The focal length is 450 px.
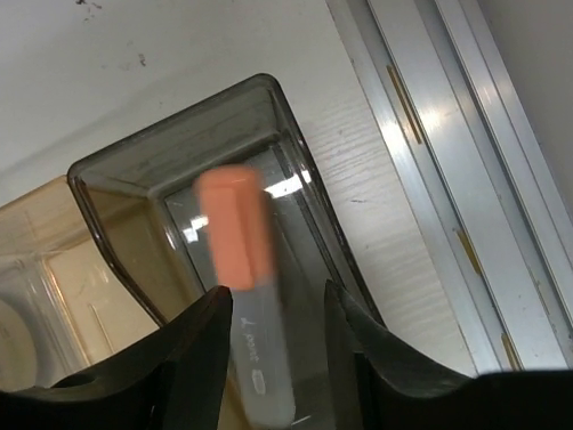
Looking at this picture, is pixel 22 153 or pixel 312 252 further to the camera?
pixel 22 153

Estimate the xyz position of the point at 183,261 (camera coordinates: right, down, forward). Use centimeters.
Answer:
(-5.0, 2.3, 22.0)

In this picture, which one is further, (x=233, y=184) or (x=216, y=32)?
(x=216, y=32)

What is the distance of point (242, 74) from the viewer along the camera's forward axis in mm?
223

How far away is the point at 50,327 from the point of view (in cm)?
22.9

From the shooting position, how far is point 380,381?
0.07 meters

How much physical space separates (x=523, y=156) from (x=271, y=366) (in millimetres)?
160

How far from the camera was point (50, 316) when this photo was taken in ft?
0.76

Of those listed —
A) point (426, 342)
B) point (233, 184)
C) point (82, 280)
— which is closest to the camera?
point (233, 184)

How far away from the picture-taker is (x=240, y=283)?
6.70 inches

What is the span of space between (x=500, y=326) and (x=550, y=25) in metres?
0.15

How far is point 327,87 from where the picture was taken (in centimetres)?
21.7

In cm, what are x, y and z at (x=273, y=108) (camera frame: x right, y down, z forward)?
(-0.5, -4.1, 17.6)

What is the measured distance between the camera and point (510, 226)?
8.83 inches

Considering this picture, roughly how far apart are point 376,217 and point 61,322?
16.9cm

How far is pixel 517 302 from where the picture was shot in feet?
0.72

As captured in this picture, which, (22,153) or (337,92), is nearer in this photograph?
(337,92)

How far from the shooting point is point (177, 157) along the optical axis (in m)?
0.19

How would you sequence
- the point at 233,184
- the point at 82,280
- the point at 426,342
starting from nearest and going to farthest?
the point at 233,184 → the point at 426,342 → the point at 82,280

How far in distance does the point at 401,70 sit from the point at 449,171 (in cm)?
5.7

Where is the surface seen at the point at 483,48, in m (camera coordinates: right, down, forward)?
(0.100, -0.084, 0.229)

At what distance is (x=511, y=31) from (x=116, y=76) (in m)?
0.20

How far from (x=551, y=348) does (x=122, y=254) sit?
0.21 meters
